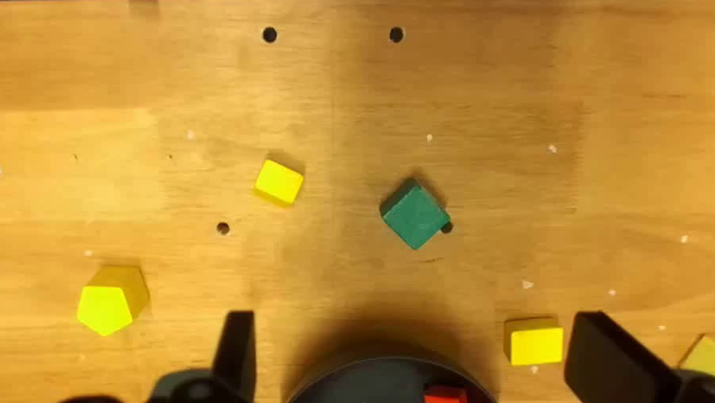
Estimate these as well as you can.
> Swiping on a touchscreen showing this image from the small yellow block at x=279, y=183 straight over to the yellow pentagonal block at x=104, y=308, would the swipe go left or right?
left
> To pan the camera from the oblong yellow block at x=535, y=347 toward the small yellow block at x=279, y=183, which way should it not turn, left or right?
right
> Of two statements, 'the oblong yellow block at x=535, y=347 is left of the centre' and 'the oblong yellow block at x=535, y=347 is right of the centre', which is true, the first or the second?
the second
